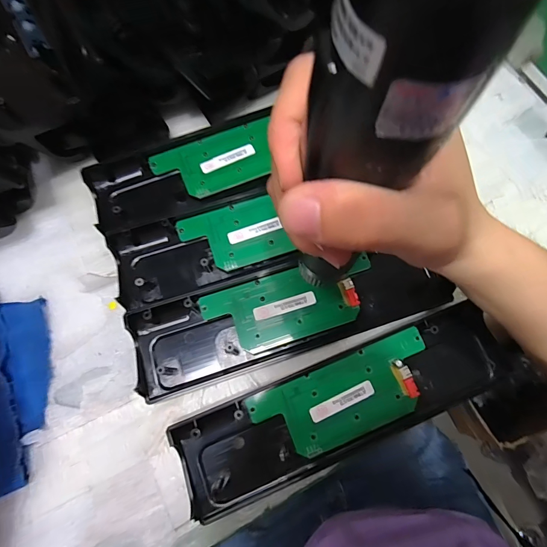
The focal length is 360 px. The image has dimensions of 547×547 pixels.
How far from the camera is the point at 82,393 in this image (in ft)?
0.915

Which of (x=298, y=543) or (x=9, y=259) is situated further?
(x=298, y=543)

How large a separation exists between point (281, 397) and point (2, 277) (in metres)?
0.242

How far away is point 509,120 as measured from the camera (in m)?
0.331

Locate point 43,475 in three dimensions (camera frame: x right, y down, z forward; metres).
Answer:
(-0.157, 0.139, 0.265)

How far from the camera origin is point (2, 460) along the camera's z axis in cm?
25.9

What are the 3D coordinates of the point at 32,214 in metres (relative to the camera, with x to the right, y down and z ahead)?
(-0.205, -0.052, 0.321)

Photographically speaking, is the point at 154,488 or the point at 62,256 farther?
the point at 62,256

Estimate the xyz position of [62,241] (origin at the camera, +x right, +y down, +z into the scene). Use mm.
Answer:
(-175, -28, 314)

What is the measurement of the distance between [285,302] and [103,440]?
163 millimetres

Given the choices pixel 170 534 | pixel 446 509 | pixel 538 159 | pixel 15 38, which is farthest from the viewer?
pixel 446 509

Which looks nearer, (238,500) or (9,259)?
(238,500)

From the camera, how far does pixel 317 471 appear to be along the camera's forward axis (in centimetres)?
26.0

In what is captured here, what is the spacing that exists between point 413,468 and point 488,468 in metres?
0.778

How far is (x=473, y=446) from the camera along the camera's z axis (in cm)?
98.7

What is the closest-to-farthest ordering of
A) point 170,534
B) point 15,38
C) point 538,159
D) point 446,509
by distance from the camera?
point 170,534 → point 15,38 → point 538,159 → point 446,509

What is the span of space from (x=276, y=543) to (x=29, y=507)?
245 millimetres

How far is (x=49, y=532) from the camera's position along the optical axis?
25.6 centimetres

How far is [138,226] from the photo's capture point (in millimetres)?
310

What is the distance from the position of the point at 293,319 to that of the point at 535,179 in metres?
0.254

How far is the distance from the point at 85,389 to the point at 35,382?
3.7 cm

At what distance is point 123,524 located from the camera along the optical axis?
254 millimetres

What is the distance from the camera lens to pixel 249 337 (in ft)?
0.906
